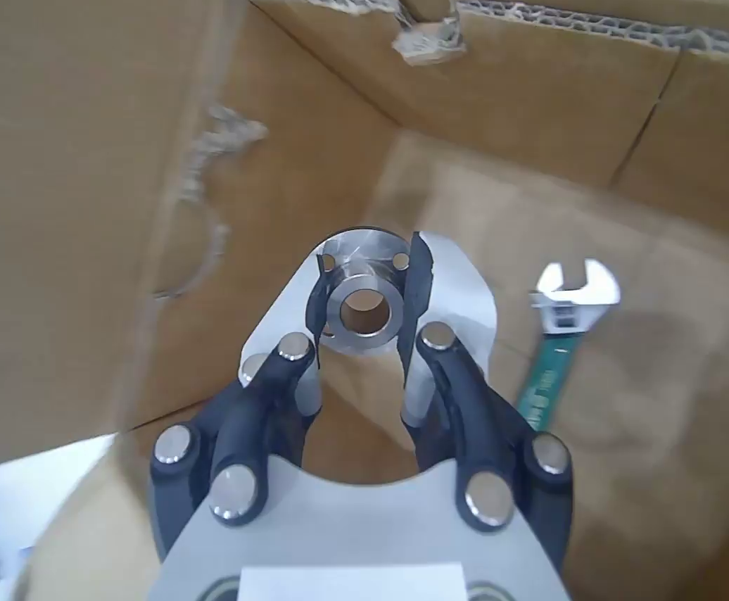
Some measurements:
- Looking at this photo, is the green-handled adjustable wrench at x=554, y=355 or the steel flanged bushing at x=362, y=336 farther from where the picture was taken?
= green-handled adjustable wrench
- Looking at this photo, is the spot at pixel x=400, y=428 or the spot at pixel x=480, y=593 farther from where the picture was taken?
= spot at pixel x=400, y=428
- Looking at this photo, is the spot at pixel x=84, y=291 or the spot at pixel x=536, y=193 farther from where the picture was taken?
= spot at pixel x=536, y=193
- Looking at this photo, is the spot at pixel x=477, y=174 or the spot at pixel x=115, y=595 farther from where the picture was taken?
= spot at pixel x=477, y=174
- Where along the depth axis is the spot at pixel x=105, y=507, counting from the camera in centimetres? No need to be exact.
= 16
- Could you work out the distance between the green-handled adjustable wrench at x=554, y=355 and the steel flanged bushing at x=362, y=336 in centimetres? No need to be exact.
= 13
